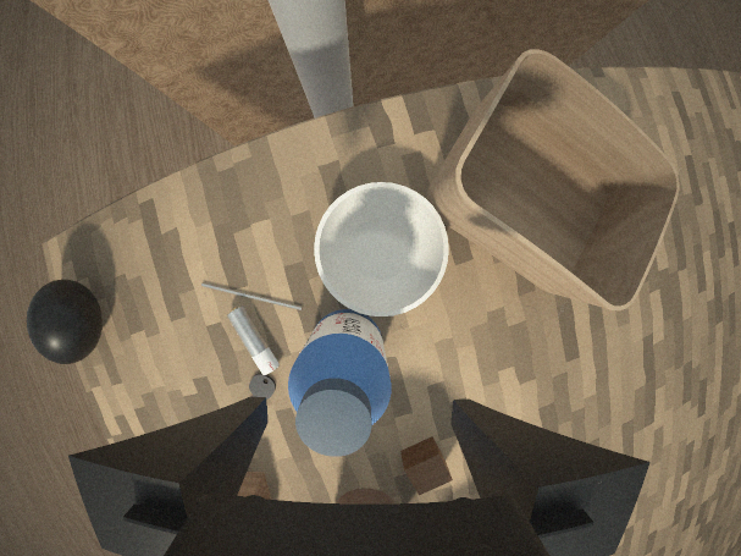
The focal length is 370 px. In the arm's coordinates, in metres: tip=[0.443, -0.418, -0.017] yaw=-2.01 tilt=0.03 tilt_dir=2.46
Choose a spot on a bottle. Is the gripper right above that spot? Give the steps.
Bottle: at (339, 384)
Spot straight below the gripper: (359, 404)
Offset right in the picture ≈ -0.008 m
Offset up in the picture ≈ 0.006 m
Picture right, in the arm's axes = (cos(yaw), sin(yaw)) = (cos(-2.01), sin(-2.01)) = (-0.425, -0.905)
Picture up, in the arm's axes = (-sin(yaw), cos(yaw)) = (0.905, -0.425)
Move = offset right * picture right + offset up * picture up = -0.008 * (-0.425, -0.905) + 0.006 * (0.905, -0.425) = (0.009, 0.005) m
Goal = tip + move = (0.443, -0.418) + (0.009, 0.005) = (0.452, -0.413) m
Length of the move = sqrt(0.009^2 + 0.005^2) = 0.010 m
Lined up (within 0.02 m)? 0.010 < 0.02, so yes
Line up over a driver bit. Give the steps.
Driver bit: at (252, 296)
Spot straight below the gripper: (359, 404)
Offset right in the picture ≈ -0.078 m
Offset up in the picture ≈ 0.024 m
Picture right, in the arm's axes = (cos(yaw), sin(yaw)) = (cos(-2.01), sin(-2.01)) = (-0.425, -0.905)
Picture up, in the arm's axes = (-sin(yaw), cos(yaw)) = (0.905, -0.425)
Move = offset right * picture right + offset up * picture up = -0.078 * (-0.425, -0.905) + 0.024 * (0.905, -0.425) = (0.055, 0.060) m
Goal = tip + move = (0.443, -0.418) + (0.055, 0.060) = (0.498, -0.358) m
Length of the move = sqrt(0.055^2 + 0.060^2) = 0.081 m
Lined up to begin with (within 0.02 m)? 0.081 >= 0.02, so no
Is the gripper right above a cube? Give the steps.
Cube: at (425, 466)
Spot straight below the gripper: (359, 404)
Offset right in the picture ≈ 0.048 m
Offset up in the picture ≈ -0.092 m
Picture right, in the arm's axes = (cos(yaw), sin(yaw)) = (cos(-2.01), sin(-2.01)) = (-0.425, -0.905)
Picture up, in the arm's axes = (-sin(yaw), cos(yaw)) = (0.905, -0.425)
Move = offset right * picture right + offset up * picture up = 0.048 * (-0.425, -0.905) + (-0.092) * (0.905, -0.425) = (-0.104, -0.004) m
Goal = tip + move = (0.443, -0.418) + (-0.104, -0.004) = (0.339, -0.422) m
Length of the move = sqrt((-0.104)^2 + (-0.004)^2) = 0.104 m
Lined up (within 0.02 m)? 0.104 >= 0.02, so no
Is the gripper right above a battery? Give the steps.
Battery: at (253, 340)
Spot straight below the gripper: (359, 404)
Offset right in the picture ≈ -0.074 m
Offset up in the picture ≈ -0.005 m (measured in the arm's xy plane; from this camera angle, the point appears above the landing spot)
Picture right, in the arm's axes = (cos(yaw), sin(yaw)) = (cos(-2.01), sin(-2.01)) = (-0.425, -0.905)
Picture up, in the arm's axes = (-sin(yaw), cos(yaw)) = (0.905, -0.425)
Move = offset right * picture right + offset up * picture up = -0.074 * (-0.425, -0.905) + (-0.005) * (0.905, -0.425) = (0.027, 0.069) m
Goal = tip + move = (0.443, -0.418) + (0.027, 0.069) = (0.470, -0.349) m
Length of the move = sqrt(0.027^2 + 0.069^2) = 0.074 m
Lined up (within 0.02 m)? 0.074 >= 0.02, so no
